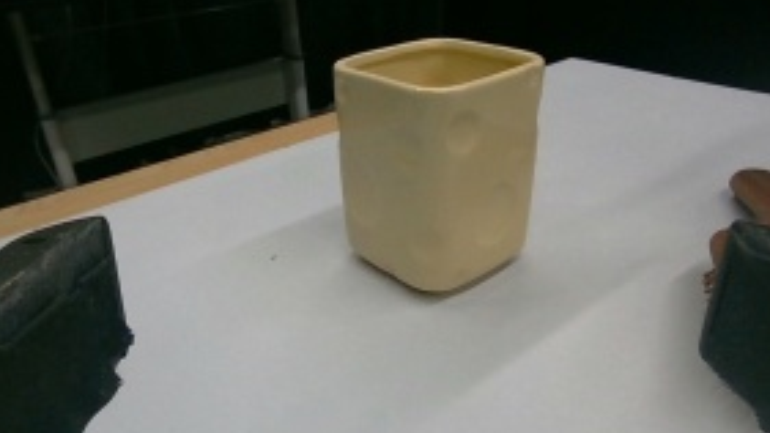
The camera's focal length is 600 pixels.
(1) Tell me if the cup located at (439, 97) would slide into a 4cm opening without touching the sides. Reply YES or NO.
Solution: NO
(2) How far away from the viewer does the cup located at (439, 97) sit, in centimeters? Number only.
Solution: 24.8
